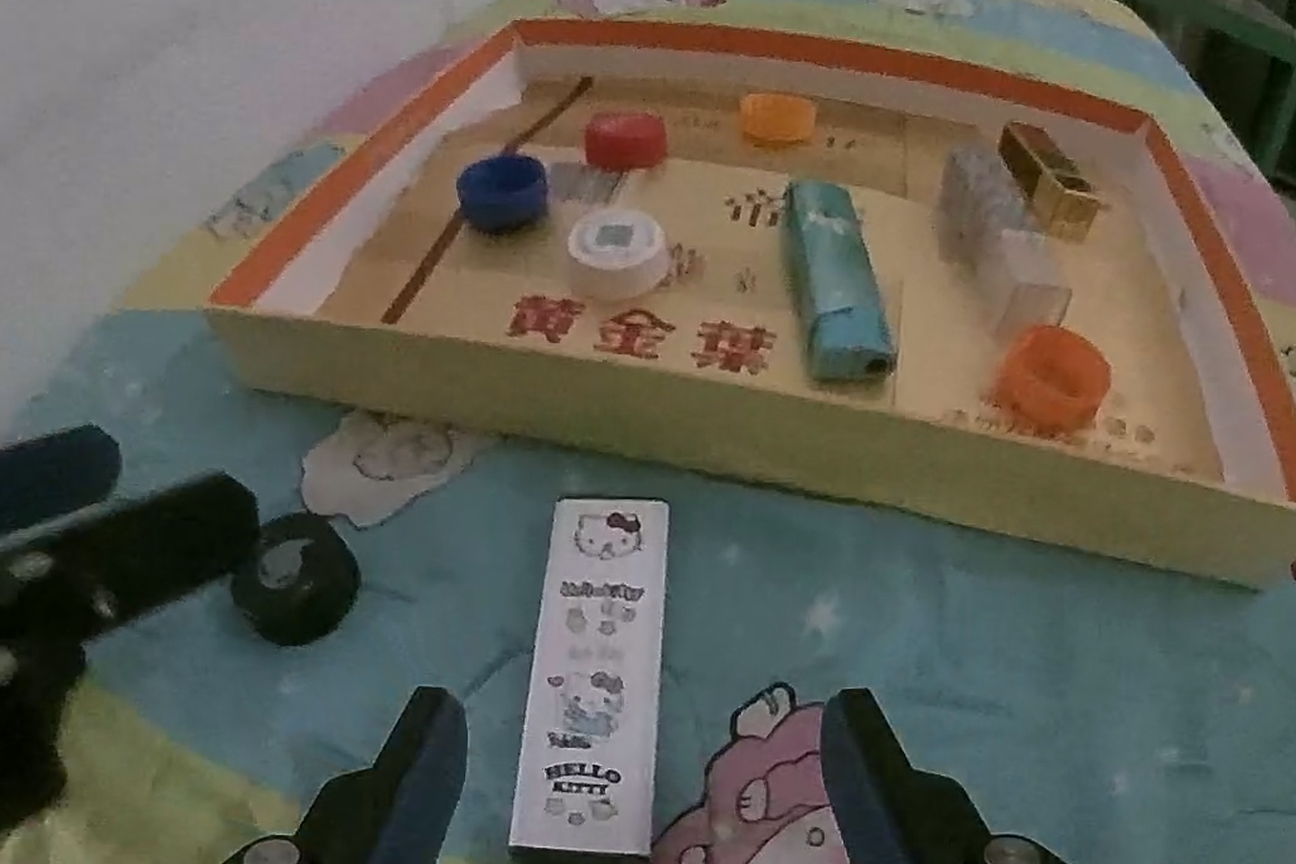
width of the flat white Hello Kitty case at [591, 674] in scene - 25 millimetres
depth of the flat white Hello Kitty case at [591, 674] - 145 millimetres
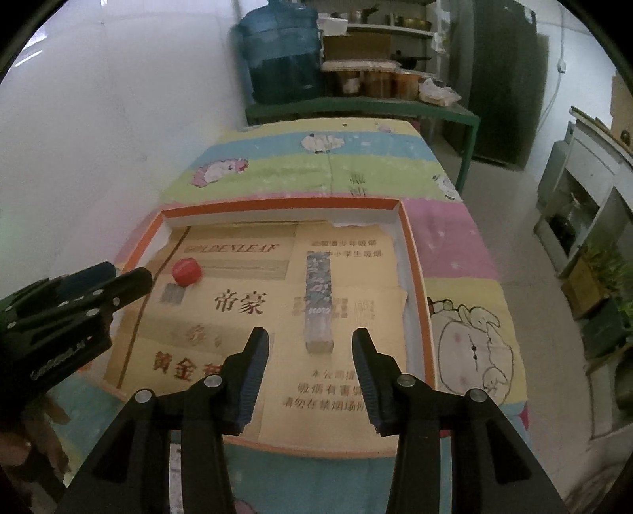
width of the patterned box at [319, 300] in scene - 20 millimetres
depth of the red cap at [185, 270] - 218 millimetres
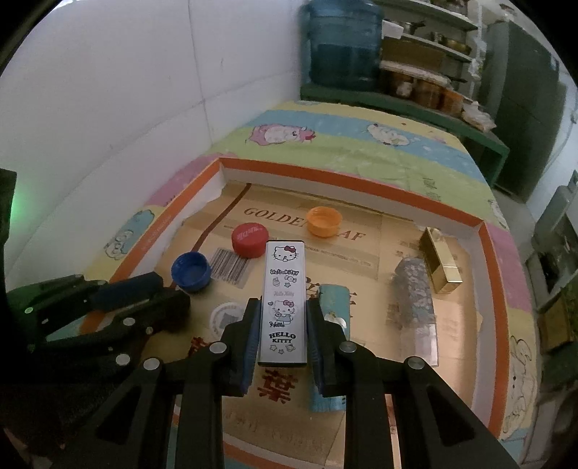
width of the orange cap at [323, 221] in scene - 31 millimetres
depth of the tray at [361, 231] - 194 millimetres
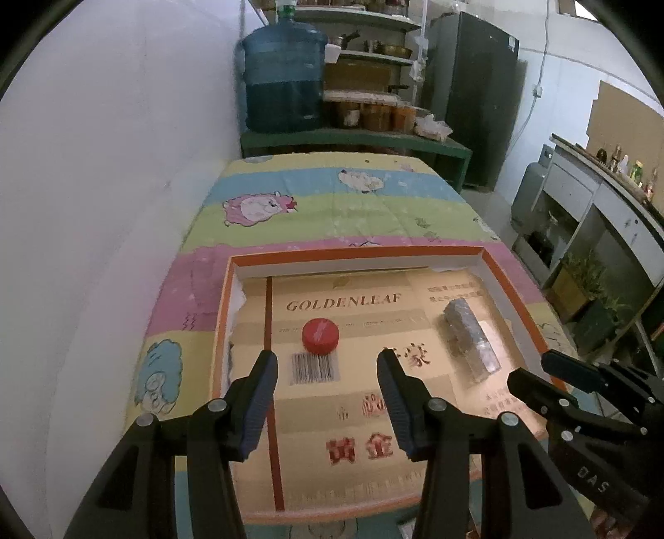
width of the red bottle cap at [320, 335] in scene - 30 millimetres
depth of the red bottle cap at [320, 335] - 201 millimetres
